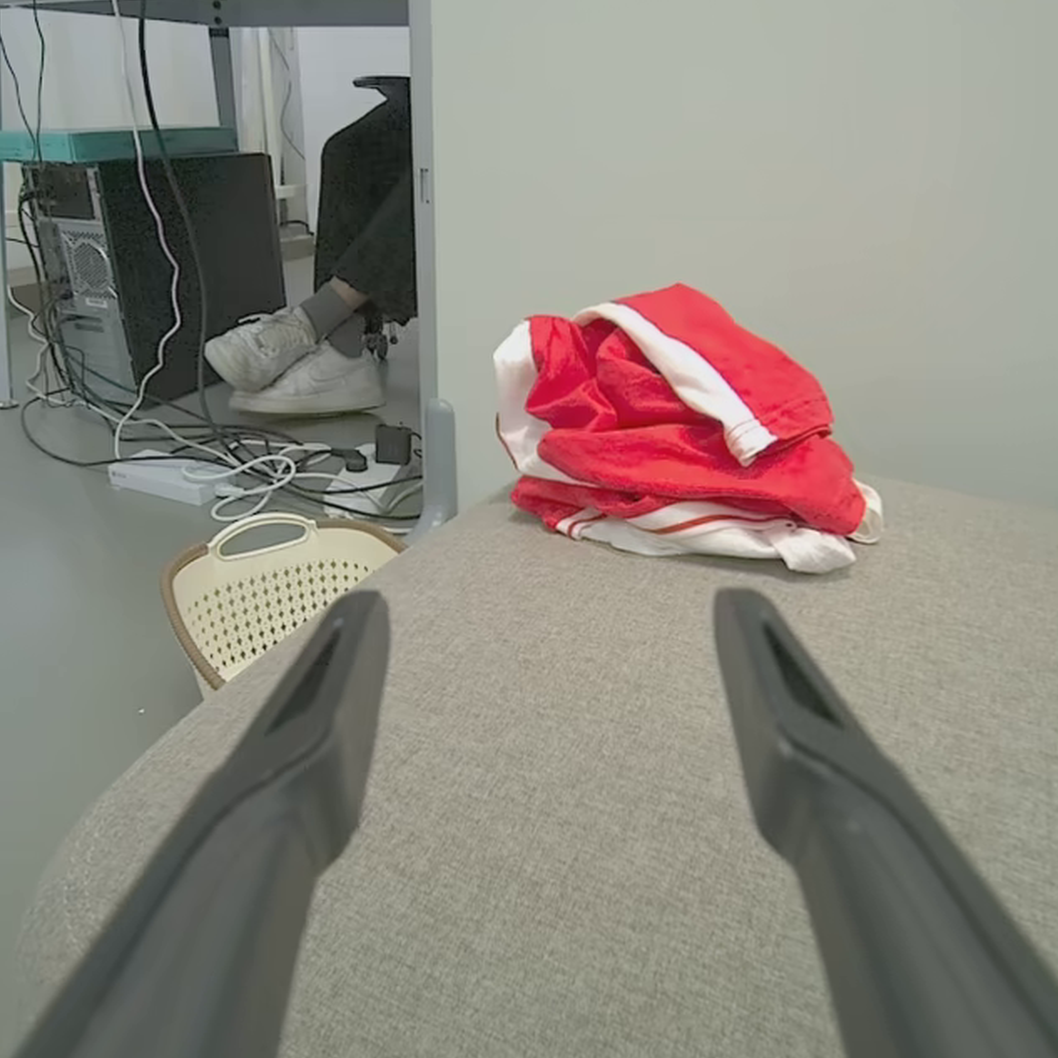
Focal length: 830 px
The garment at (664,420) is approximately 18.5cm in width.
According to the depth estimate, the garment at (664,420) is 43.6cm from the camera.
